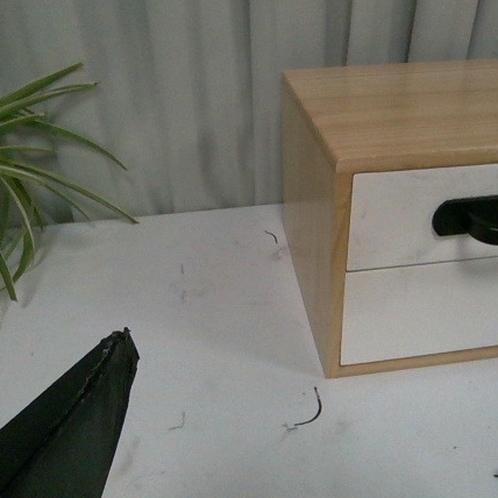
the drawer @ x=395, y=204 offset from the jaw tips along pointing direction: 20 cm
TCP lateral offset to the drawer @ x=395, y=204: Right: 8 cm
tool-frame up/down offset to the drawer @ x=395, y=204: Down: 7 cm
